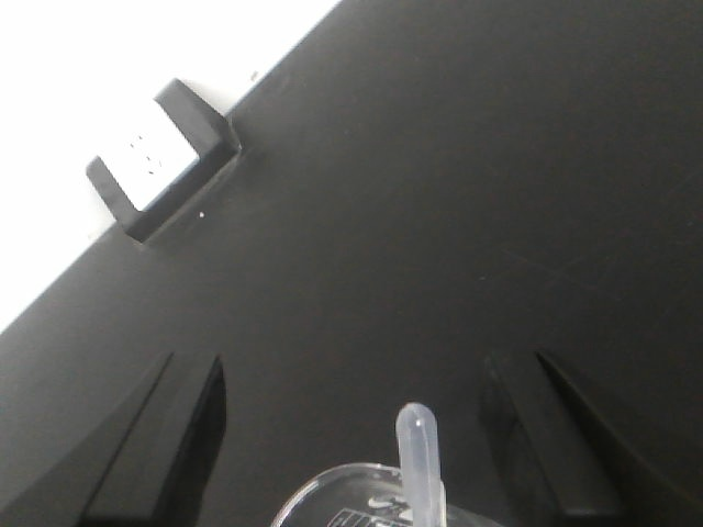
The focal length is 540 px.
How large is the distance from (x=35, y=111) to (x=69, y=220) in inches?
5.49

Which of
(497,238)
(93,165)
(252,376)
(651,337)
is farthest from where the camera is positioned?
(93,165)

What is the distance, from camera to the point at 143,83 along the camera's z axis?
0.58 m

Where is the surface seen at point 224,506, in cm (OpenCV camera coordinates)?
(-7.5, 15.5, 32.4)

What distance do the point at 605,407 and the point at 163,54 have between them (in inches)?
22.86

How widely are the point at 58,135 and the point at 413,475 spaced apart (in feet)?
1.87

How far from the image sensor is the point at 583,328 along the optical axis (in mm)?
251

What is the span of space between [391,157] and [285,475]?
0.732 feet

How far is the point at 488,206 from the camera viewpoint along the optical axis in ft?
1.05

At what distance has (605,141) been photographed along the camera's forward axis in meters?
0.29

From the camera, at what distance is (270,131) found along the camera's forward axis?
0.52m

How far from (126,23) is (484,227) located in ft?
1.41

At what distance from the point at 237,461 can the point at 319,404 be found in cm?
6.7

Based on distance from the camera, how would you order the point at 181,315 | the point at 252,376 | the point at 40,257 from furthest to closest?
the point at 40,257 > the point at 181,315 > the point at 252,376

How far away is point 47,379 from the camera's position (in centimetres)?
53.8

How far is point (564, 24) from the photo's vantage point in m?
0.36

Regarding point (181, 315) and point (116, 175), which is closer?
point (181, 315)

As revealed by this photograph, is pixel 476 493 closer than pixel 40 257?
Yes

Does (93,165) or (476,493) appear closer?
(476,493)

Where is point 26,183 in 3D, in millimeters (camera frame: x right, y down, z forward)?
(-358, -70, 604)

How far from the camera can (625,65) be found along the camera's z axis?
12.27 inches

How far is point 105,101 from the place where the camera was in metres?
0.58

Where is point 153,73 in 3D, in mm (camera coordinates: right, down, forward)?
(-208, -184, 575)
